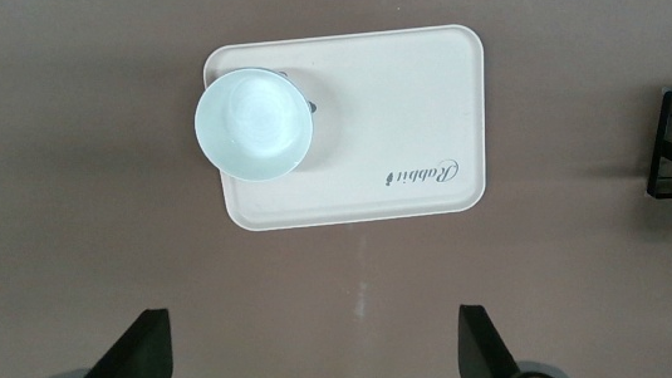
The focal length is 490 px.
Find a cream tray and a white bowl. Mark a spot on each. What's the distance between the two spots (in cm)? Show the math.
Cream tray: pixel (407, 102), depth ~ 55.3 cm
White bowl: pixel (255, 122), depth ~ 53.7 cm
Difference across the image ~ 17.1 cm
Depth difference = 55.3 - 53.7 = 1.6 cm
Total distance = sqrt(difference across the image**2 + depth difference**2) = sqrt(17.1**2 + 1.6**2) = 17.2 cm
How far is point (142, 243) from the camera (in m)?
0.59
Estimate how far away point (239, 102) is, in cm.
52.7
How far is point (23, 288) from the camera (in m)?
0.60
